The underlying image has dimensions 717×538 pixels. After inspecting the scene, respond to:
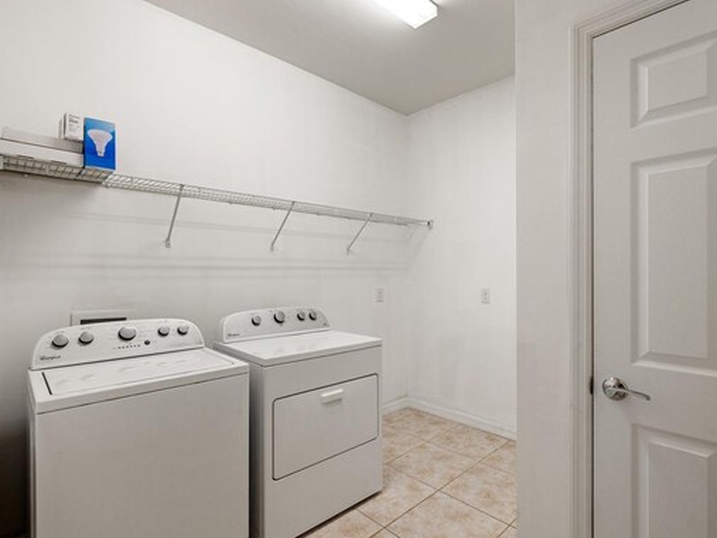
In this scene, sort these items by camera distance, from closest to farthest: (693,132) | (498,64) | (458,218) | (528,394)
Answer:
(693,132), (528,394), (498,64), (458,218)

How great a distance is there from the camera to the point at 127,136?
213 cm

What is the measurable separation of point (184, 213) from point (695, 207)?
2.33 metres

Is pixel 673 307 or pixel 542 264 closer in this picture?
pixel 673 307

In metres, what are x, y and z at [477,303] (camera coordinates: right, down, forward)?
(0.97, 0.28, 2.99)

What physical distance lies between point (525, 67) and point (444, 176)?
1.94m

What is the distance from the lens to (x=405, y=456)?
255 cm

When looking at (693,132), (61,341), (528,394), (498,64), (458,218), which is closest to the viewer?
(693,132)

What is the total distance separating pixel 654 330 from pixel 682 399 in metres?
0.20

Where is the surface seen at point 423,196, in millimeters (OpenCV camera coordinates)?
(601, -646, 3398)

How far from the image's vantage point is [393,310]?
134 inches

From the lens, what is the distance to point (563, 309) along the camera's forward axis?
1178 mm

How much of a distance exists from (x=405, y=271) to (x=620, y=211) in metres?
2.45

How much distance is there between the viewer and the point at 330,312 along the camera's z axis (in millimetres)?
2951

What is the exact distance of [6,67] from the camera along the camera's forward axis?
6.06 ft

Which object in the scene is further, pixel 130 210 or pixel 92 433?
pixel 130 210

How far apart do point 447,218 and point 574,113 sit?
2.04m

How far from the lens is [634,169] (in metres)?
1.09

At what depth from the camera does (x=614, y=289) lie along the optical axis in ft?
3.64

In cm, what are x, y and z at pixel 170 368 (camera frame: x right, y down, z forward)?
(-74, 40, 161)

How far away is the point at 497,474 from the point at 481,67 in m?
2.72

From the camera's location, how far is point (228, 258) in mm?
2460

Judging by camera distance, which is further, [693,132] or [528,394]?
[528,394]
